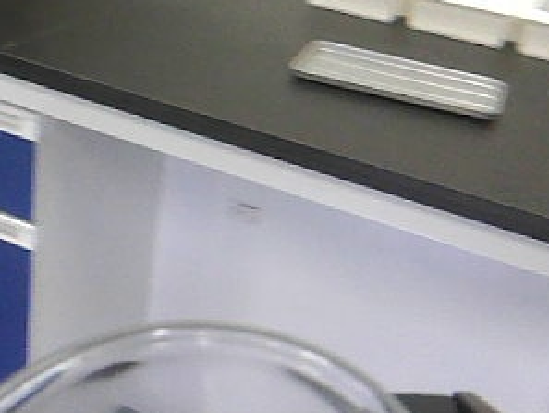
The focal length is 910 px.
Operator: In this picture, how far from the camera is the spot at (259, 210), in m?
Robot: 1.331 metres
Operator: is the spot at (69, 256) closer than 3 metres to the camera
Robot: yes
